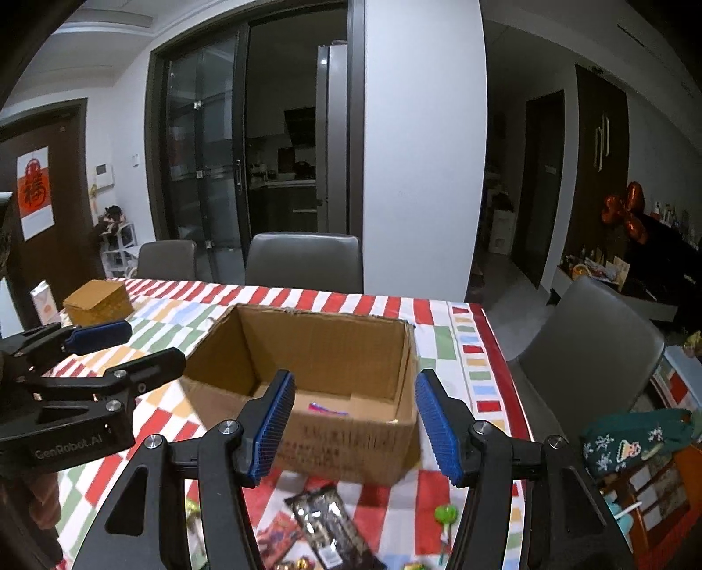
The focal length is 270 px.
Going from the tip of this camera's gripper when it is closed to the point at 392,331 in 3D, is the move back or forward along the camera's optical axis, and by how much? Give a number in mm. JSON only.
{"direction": "forward", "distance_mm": 192}

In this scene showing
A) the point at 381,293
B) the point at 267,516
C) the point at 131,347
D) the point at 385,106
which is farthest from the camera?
the point at 381,293

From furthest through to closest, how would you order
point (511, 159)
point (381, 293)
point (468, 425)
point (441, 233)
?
point (511, 159), point (381, 293), point (441, 233), point (468, 425)

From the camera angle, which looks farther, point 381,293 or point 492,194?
point 492,194

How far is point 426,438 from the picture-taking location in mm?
328

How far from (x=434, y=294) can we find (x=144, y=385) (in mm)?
1492

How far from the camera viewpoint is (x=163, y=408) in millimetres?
340

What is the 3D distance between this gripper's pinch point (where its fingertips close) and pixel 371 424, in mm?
86

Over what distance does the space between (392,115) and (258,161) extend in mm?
3006

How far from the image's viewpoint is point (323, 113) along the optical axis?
129.7 cm

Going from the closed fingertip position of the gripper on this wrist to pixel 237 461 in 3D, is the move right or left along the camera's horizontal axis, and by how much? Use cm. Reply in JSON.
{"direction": "left", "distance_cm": 3.7}

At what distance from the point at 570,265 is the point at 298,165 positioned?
340.6 cm

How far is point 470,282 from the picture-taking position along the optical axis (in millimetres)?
1877

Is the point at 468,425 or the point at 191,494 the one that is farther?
the point at 191,494

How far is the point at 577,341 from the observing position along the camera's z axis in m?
0.525

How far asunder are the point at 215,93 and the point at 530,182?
10.600ft

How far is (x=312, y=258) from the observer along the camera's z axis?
78.9cm

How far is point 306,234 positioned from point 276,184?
285.0 cm

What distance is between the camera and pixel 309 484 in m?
0.269

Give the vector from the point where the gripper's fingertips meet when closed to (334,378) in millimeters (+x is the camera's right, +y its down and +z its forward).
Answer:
(-29, 72, 246)

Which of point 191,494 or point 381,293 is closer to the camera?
point 191,494

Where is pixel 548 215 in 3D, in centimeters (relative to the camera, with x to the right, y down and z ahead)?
(195.7, -88.0, 211.6)

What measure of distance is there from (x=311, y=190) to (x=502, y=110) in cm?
287.4

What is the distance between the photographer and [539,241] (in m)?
2.360

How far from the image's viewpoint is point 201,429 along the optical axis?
32.1 centimetres

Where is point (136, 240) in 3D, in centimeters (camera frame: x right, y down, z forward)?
(-179.3, -50.7, 164.2)

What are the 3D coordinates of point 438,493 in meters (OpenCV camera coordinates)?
(0.100, 0.230, 0.254)
